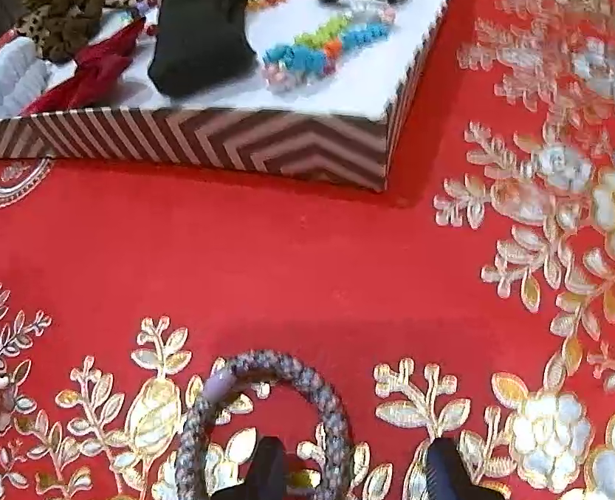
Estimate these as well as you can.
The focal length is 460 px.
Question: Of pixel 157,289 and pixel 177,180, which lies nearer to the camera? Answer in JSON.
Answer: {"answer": "pixel 157,289"}

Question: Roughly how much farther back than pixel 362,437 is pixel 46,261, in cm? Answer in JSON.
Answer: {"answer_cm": 6.3}

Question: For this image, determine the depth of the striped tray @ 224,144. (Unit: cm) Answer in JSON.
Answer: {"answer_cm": 17.4}

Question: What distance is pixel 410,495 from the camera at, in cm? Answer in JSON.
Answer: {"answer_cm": 11.1}

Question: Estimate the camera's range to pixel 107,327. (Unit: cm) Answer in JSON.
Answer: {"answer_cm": 16.0}

